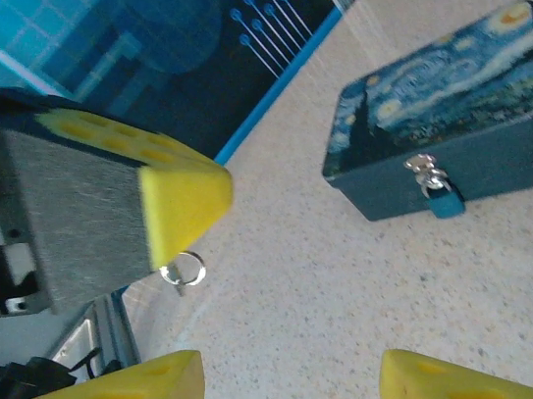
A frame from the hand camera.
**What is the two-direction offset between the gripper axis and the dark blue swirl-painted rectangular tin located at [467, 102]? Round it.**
right 13 cm, then up 3 cm

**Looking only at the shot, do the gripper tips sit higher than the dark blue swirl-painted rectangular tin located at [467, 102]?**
no

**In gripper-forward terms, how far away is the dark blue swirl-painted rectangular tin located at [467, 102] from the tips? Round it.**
22 cm

